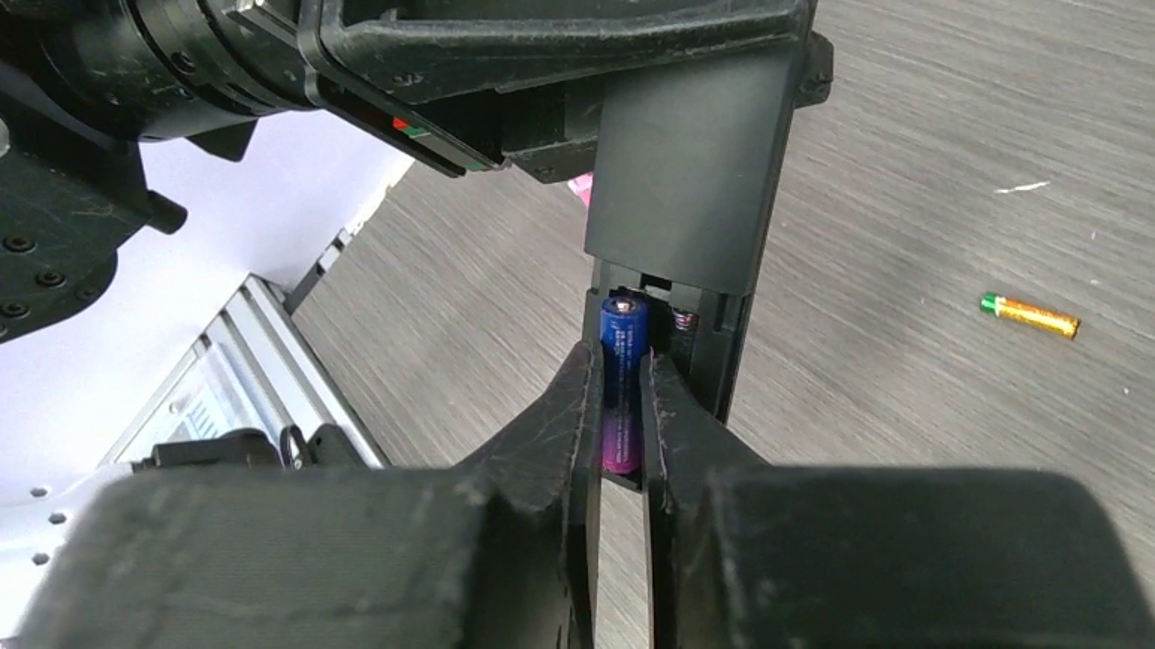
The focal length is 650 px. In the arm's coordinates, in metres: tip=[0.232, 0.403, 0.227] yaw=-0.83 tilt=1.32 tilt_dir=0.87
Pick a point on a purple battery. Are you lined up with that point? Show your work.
Purple battery: pixel (623, 313)
Going straight down, the gripper lands at: (624, 365)
Offset right in the picture: about 0.011 m
Offset up in the picture: about 0.002 m
Picture right, in the arm's axes = (cos(yaw), sin(yaw)) = (cos(-0.83), sin(-0.83)) = (0.675, -0.738)
Picture up, in the arm's axes = (-sin(yaw), cos(yaw)) = (0.738, 0.675)
Move = offset right * picture right + offset up * picture up = 0.011 * (0.675, -0.738) + 0.002 * (0.738, 0.675) = (0.009, -0.007) m
New position = tip + move = (0.232, 0.403) + (0.009, -0.007) = (0.241, 0.396) m
Distance to move = sqrt(0.009^2 + (-0.007)^2) = 0.011 m
Lined up (within 0.02 m)? 0.011 < 0.02, so yes
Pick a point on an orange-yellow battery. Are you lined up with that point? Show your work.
Orange-yellow battery: pixel (1001, 305)
Going straight down, the gripper lands at: (624, 365)
Offset right in the picture: about 0.101 m
Offset up in the picture: about 0.078 m
Picture right, in the arm's axes = (cos(yaw), sin(yaw)) = (cos(-0.83), sin(-0.83)) = (0.675, -0.738)
Picture up, in the arm's axes = (-sin(yaw), cos(yaw)) = (0.738, 0.675)
Move = offset right * picture right + offset up * picture up = 0.101 * (0.675, -0.738) + 0.078 * (0.738, 0.675) = (0.126, -0.022) m
New position = tip + move = (0.232, 0.403) + (0.126, -0.022) = (0.358, 0.381) m
Distance to move = sqrt(0.126^2 + (-0.022)^2) = 0.128 m
Lined up (within 0.02 m)? 0.128 >= 0.02, so no
